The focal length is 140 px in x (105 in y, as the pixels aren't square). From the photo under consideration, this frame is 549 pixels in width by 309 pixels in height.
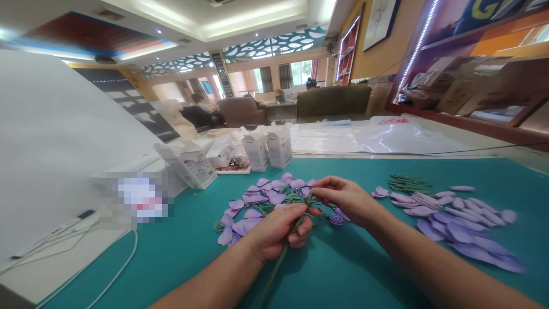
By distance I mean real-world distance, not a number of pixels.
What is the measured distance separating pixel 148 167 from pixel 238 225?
1.340 ft

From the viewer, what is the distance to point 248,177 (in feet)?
1.672

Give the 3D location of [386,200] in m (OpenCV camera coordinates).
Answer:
(0.299, 0.160, 0.356)

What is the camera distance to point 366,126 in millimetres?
892

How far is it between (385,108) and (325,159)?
4.170 ft

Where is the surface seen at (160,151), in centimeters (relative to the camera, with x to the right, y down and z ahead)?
(-32.1, -1.3, 38.3)

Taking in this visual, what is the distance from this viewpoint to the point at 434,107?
0.757m

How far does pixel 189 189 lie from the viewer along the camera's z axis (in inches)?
19.46

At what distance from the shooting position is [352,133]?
33.44 inches

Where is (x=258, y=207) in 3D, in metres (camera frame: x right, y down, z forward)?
(-0.042, 0.191, 0.368)

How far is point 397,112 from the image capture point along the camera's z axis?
3.629 ft

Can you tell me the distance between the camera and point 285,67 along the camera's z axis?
521.6cm

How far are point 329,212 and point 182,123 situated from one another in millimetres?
1132

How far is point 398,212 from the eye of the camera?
0.319 m

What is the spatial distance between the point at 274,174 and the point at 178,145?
1.168 feet

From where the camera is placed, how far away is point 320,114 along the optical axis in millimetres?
1633

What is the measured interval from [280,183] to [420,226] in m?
0.337
